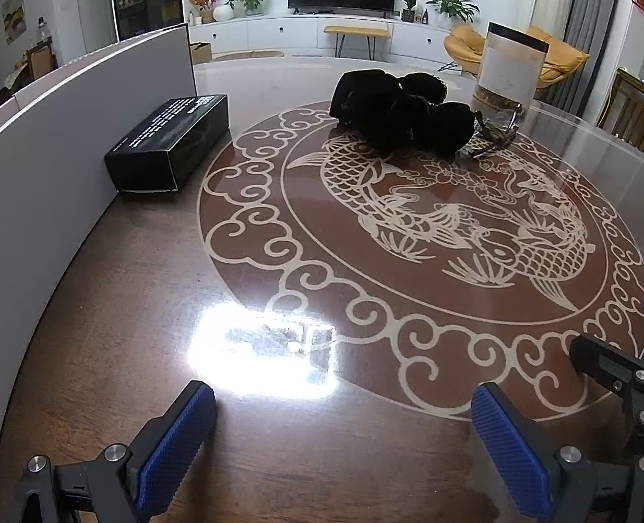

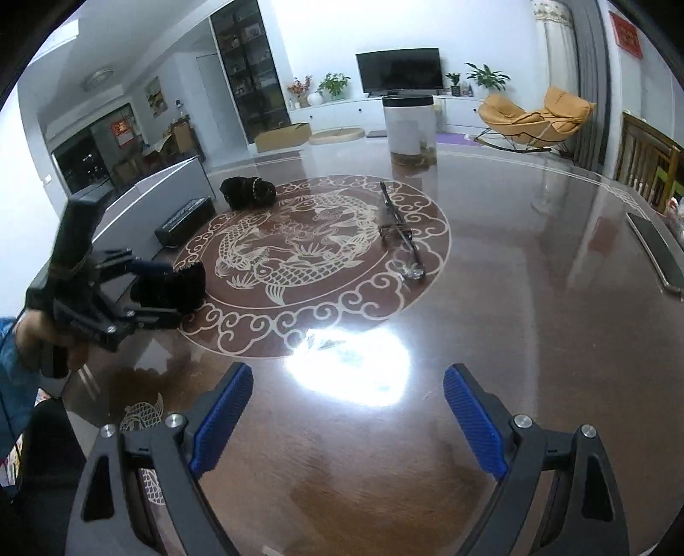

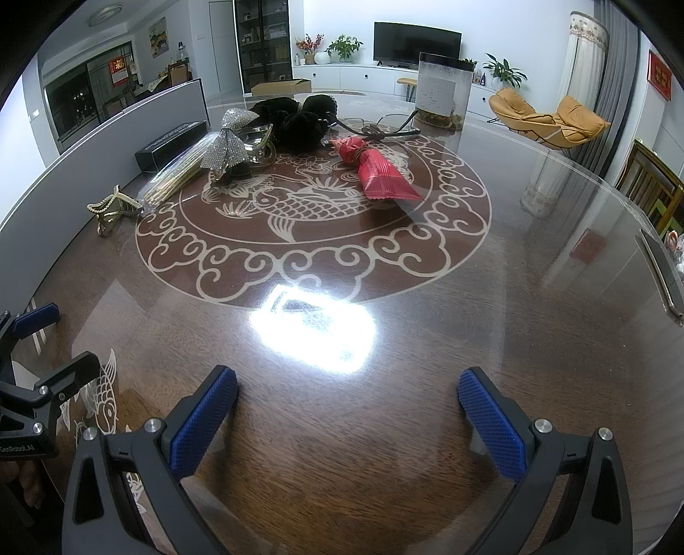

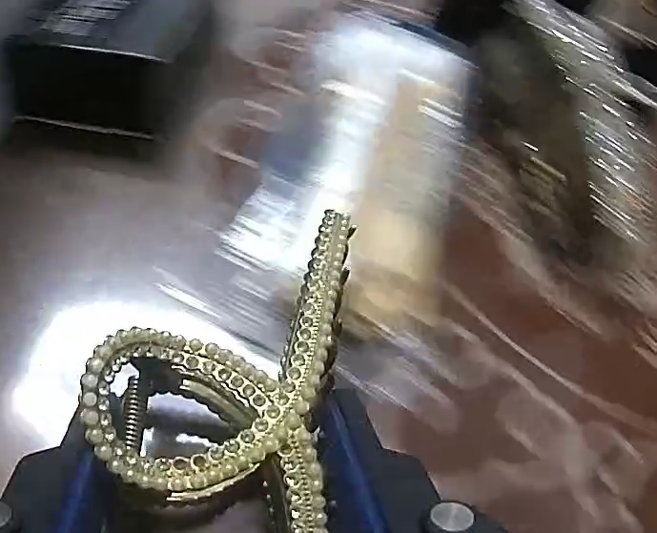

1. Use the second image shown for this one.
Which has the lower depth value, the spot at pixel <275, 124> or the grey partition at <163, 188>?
grey partition at <163, 188>
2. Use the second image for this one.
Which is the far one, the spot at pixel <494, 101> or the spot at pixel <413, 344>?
spot at pixel <494, 101>
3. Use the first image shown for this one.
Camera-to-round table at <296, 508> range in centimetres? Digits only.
9.3
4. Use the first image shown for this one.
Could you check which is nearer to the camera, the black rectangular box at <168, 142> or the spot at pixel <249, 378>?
spot at pixel <249, 378>
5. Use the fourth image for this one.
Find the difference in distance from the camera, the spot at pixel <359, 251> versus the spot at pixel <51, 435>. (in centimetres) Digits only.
3.5
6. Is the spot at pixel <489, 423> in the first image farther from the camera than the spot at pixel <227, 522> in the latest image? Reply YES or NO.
NO
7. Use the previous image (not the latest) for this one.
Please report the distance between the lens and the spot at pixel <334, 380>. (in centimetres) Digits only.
11.6
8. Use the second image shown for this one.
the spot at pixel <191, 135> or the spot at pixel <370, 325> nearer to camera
spot at pixel <370, 325>
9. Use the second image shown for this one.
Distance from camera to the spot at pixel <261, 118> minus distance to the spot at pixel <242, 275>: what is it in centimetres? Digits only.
253.4
